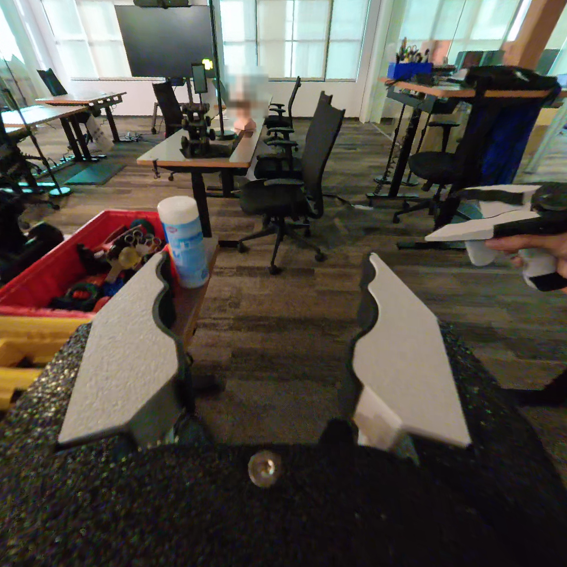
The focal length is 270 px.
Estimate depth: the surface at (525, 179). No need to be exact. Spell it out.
twelve feet
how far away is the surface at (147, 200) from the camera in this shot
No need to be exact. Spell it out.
ten feet
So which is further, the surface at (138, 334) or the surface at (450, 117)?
the surface at (450, 117)
